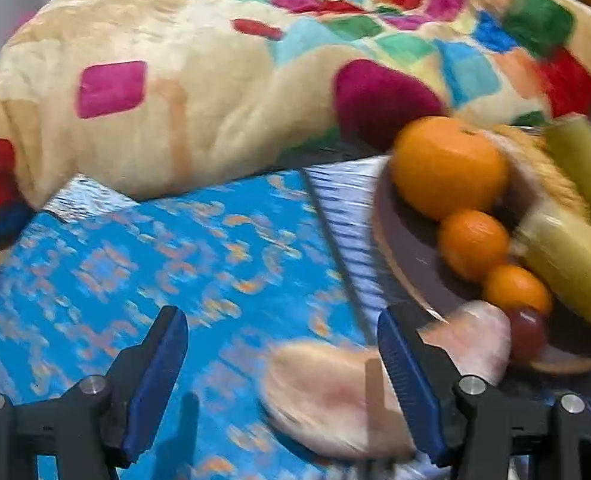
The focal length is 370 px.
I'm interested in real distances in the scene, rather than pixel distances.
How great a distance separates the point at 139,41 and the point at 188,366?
1.498 ft

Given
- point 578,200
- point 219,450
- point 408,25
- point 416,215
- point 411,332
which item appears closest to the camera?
point 411,332

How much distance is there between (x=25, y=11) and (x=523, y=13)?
7.977 feet

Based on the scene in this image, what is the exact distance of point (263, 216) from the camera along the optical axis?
218 mm

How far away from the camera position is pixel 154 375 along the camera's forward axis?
8.2 cm

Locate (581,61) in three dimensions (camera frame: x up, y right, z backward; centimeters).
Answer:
(30.2, 50.9, -44.0)

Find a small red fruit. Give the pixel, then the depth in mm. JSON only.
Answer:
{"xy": [526, 333], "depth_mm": 126}

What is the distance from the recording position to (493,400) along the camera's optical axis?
2.62 inches

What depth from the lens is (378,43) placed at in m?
0.489

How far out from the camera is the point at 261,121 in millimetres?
372

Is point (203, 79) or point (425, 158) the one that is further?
point (203, 79)

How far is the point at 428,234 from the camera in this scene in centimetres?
20.0

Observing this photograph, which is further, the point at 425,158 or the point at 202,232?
the point at 202,232

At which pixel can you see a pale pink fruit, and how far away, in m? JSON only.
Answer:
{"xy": [330, 407], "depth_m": 0.127}

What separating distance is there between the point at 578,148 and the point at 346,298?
153mm

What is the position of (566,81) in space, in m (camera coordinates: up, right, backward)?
(0.269, 0.484, -0.472)

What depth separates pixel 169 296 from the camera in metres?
0.181

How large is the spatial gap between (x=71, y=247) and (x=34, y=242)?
0.034m

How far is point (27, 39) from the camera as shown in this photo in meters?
0.393
